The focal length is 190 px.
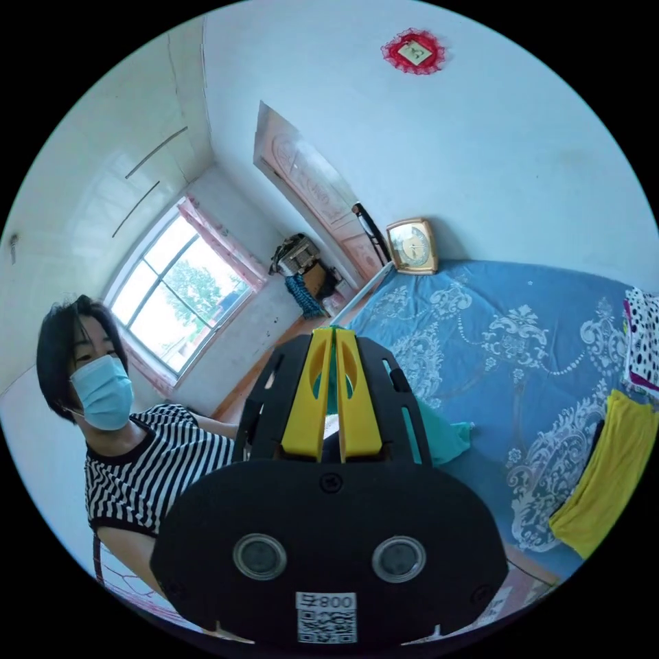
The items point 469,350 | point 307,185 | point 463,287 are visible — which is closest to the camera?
point 469,350

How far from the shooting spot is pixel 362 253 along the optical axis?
2.216 m

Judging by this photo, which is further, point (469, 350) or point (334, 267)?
point (334, 267)

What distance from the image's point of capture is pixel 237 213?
2.939 m

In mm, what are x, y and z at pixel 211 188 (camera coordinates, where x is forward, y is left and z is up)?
(2597, 2315, 2771)

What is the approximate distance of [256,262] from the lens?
3.243m

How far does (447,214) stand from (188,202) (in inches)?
161.08

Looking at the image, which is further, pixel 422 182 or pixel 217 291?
pixel 217 291

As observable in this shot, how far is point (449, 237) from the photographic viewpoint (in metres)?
1.024

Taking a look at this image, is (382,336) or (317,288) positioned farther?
(317,288)

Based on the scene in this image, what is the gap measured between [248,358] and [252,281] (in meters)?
1.563

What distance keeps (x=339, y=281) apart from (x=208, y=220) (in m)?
2.701

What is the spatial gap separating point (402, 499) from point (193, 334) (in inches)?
174.47

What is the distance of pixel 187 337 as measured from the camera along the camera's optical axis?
3350 mm

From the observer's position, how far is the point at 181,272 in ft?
9.696

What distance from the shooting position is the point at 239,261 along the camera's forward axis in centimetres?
314.2

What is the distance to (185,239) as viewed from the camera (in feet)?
9.304

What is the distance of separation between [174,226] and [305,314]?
130.00 inches

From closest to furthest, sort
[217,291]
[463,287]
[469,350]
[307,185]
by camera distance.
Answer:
1. [469,350]
2. [463,287]
3. [307,185]
4. [217,291]

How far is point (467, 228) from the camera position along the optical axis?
0.865 metres

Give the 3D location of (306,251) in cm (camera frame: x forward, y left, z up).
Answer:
(267.6, 38.4, 121.6)

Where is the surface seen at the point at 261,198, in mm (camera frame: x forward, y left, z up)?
(2581, 1174, 2236)

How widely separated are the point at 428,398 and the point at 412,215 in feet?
3.810
